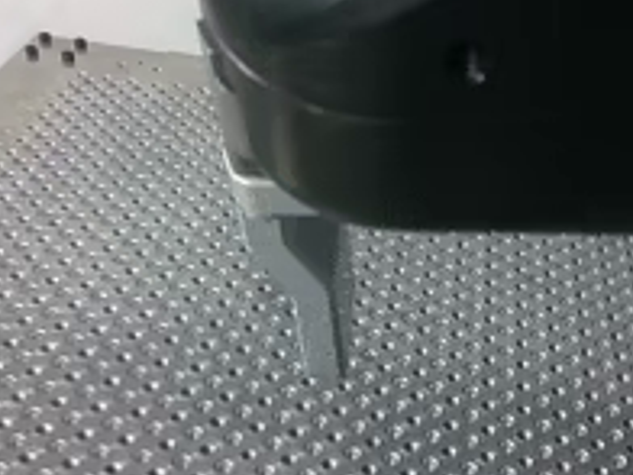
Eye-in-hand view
the depth at the surface at (395, 250) in centimetres? Round it. Just the number.
65

What's the distance from my viewpoint to the surface at (479, 470) in centimetres? Round it. Just the number.
49

Can you tell how far the surface at (285, 405) is from the camera in centimetres? Round it. Just the number.
52

Estimate the distance from the camera to the surface at (62, 208). In centimetres, please. Round it. Just the number.
67

Work out how far the surface at (247, 415) is from the camera's viewpoint. In centimetres, please. Round it. Just the number.
52

